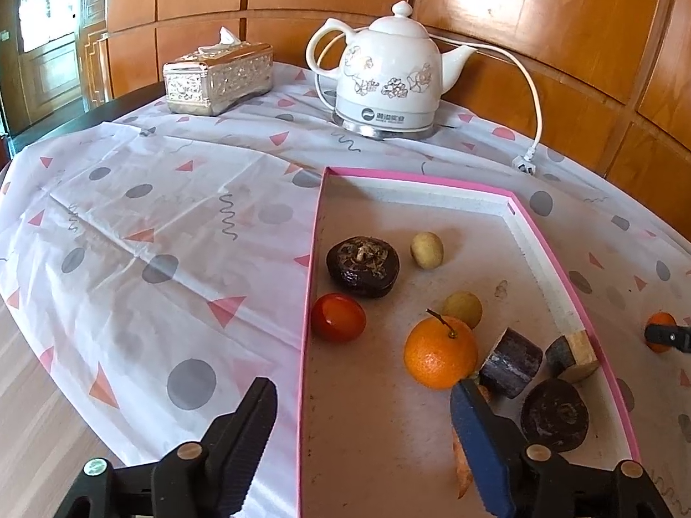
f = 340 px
Smaller in real life: the red tomato seen at 336,316 or the silver tissue box seen at 206,81? Answer in JSON.
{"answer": "red tomato"}

Considering only the image's vertical axis, to reach the tangerine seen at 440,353, which way does the white electric kettle need to move? Answer in JSON.
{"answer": "down"}

If the robot picked up the red tomato seen at 336,316, would it need to carry it left or right to reach the tangerine? Answer in JSON.
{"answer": "right"}

Say whether the tangerine appears up or down from the pink tray seen at 382,516 in the image. Answer in JSON.
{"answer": "up"}

The silver tissue box seen at 206,81 is the goal; which way does the tangerine move relative to the camera: farther or closer? Answer in JSON.
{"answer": "farther"}

